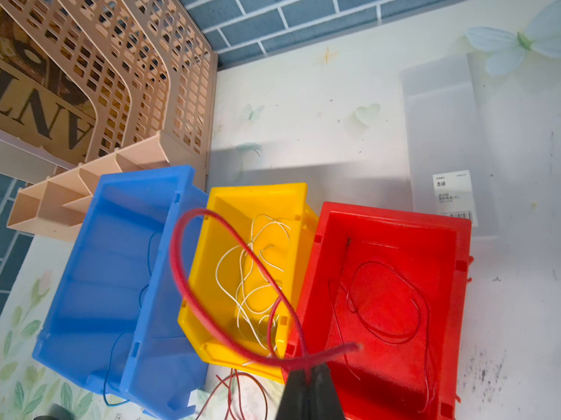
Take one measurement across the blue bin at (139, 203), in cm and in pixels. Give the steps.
Real size ~ 25.0 cm
Opposite edges: (108, 393), (193, 178)
Apparent size = sqrt((193 - 108)**2 + (393 - 178)**2) = 231 px
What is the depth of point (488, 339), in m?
0.228
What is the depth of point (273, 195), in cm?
27.0
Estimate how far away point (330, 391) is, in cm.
7.6
